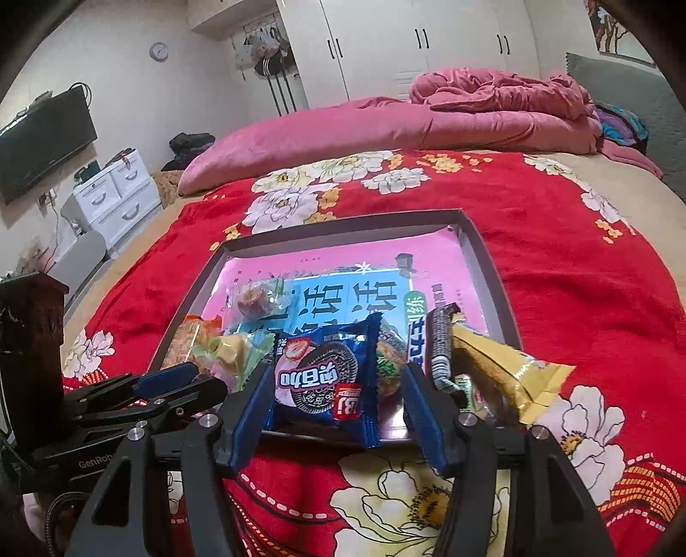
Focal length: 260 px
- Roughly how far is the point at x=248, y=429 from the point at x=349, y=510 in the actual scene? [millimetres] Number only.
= 100
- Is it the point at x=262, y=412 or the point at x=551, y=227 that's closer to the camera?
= point at x=262, y=412
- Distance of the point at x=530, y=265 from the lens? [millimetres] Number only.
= 204
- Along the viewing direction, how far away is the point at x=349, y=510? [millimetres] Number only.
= 121
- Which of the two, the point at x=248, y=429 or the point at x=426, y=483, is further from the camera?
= point at x=426, y=483
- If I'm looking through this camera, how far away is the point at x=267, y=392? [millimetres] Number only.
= 104
